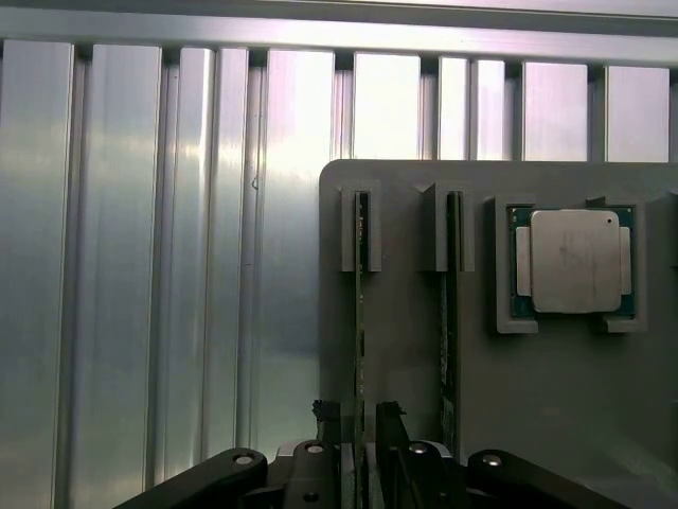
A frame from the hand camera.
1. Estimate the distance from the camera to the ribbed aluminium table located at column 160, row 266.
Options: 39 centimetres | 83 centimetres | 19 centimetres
19 centimetres
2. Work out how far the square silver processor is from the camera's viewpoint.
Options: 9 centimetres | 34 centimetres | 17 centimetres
17 centimetres
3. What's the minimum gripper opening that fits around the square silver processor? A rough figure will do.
4 centimetres
